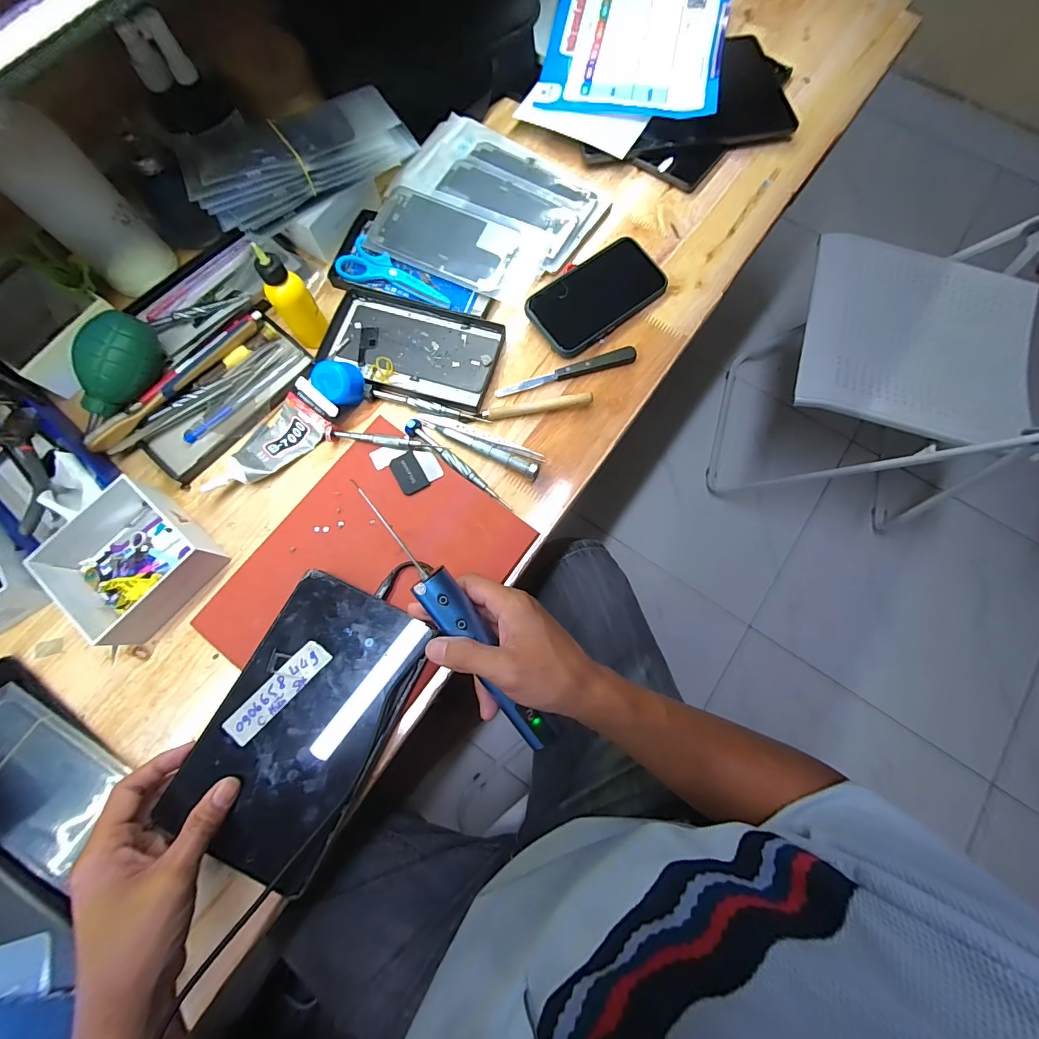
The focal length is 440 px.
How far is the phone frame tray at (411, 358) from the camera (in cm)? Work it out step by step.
Endpoints: (330, 323), (495, 371)
Actual size ≈ 18.1 cm
Size in the image = sqrt((495 - 330)^2 + (371 - 323)^2) = 172 px
Depth = focal length * actual size / size in the image = 440 * 18.1 / 172 = 46.3 cm
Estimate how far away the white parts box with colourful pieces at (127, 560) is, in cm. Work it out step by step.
Endpoints: (67, 617), (184, 513)
Actual size ≈ 13.8 cm
Size in the image = sqrt((184 - 67)^2 + (617 - 513)^2) = 157 px
Depth = focal length * actual size / size in the image = 440 * 13.8 / 157 = 38.7 cm
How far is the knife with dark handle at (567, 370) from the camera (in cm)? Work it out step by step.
Endpoints: (495, 395), (636, 352)
Actual size ≈ 15.1 cm
Size in the image = sqrt((636 - 495)^2 + (395 - 352)^2) = 147 px
Depth = focal length * actual size / size in the image = 440 * 15.1 / 147 = 45.2 cm
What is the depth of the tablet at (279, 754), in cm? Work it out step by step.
Endpoints: (374, 596), (222, 864)
Actual size ≈ 24.1 cm
Size in the image = sqrt((374 - 222)^2 + (864 - 596)^2) = 308 px
Depth = focal length * actual size / size in the image = 440 * 24.1 / 308 = 34.4 cm
